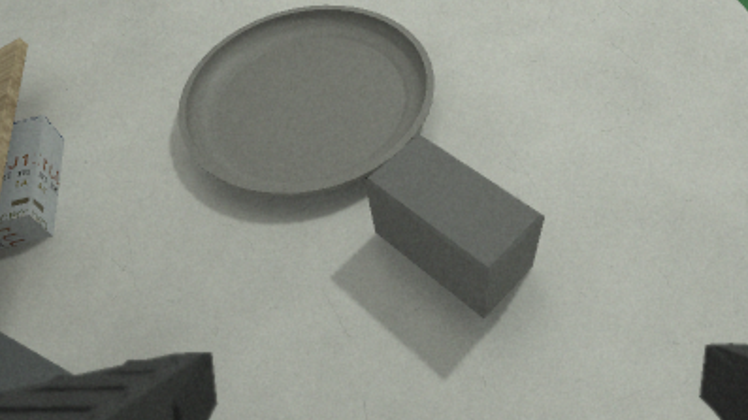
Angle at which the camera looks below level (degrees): 56
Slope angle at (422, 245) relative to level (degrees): 90
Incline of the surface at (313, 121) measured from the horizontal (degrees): 0
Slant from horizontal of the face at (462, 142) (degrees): 0
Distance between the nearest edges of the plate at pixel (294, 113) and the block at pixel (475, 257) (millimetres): 17
